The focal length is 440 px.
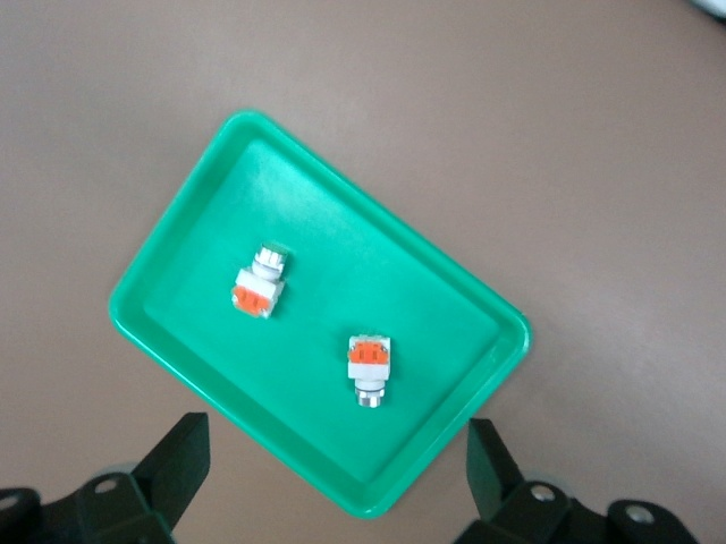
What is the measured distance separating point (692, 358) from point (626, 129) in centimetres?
21.4

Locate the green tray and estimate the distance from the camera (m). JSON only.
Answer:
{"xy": [442, 295], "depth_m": 0.410}

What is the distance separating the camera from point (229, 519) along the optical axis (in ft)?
1.520

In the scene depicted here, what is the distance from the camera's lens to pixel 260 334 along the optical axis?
43.4 centimetres

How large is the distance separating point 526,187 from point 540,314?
0.116 m

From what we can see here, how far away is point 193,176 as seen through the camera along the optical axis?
15.54 inches

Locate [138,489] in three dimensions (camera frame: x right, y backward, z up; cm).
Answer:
(-5.5, -10.5, -5.1)

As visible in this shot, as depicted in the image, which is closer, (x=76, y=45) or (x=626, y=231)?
(x=626, y=231)

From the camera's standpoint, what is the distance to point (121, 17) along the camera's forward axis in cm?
40.6

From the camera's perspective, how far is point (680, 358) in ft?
1.298

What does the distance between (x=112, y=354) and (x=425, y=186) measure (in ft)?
1.180

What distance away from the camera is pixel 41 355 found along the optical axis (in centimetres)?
46.1

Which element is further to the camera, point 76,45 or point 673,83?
point 76,45

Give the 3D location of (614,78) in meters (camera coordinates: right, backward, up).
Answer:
(0.210, -0.370, 0.168)

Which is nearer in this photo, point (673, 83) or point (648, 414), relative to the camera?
point (673, 83)

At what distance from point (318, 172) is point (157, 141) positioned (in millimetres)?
164

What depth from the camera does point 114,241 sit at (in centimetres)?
43.6

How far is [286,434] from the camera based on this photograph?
437 mm
